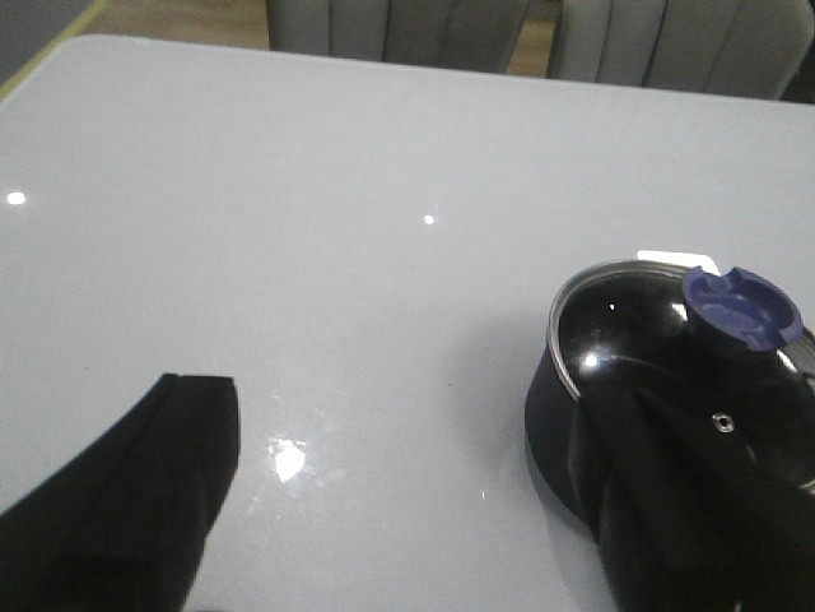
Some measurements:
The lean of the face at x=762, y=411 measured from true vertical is 68 degrees.
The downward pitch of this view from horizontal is 45 degrees.
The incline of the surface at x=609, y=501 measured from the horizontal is 90 degrees.
